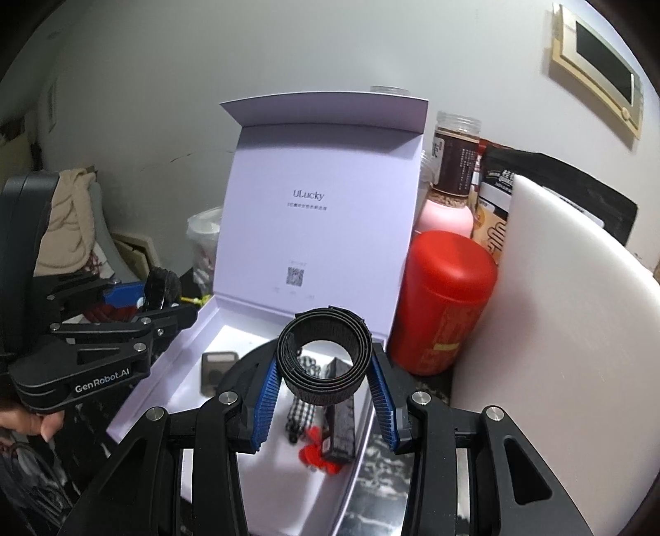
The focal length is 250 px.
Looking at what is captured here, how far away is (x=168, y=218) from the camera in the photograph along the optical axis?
653 mm

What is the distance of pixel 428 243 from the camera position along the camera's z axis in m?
0.23

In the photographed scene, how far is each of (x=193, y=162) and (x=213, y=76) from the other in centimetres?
22.0

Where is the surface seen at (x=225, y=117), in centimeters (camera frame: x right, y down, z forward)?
(-21.0, -34.3, 42.0)

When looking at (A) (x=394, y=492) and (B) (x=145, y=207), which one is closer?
(A) (x=394, y=492)

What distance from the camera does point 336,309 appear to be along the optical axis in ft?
0.39

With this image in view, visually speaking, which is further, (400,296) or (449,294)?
(400,296)

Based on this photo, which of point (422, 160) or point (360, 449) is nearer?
point (360, 449)

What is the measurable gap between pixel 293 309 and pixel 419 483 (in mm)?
248

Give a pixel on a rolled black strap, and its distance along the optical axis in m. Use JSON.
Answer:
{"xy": [324, 351], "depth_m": 0.302}

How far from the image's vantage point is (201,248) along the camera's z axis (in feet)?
1.06

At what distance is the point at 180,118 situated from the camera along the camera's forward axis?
44.9cm

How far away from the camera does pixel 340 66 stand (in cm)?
30.2

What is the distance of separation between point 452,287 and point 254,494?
265 millimetres

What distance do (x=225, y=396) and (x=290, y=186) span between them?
24.1cm

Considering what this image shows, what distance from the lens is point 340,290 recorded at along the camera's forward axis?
0.27m

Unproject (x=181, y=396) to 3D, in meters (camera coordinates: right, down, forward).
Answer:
(-0.171, 0.136, 0.245)

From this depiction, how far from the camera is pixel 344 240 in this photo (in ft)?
0.85
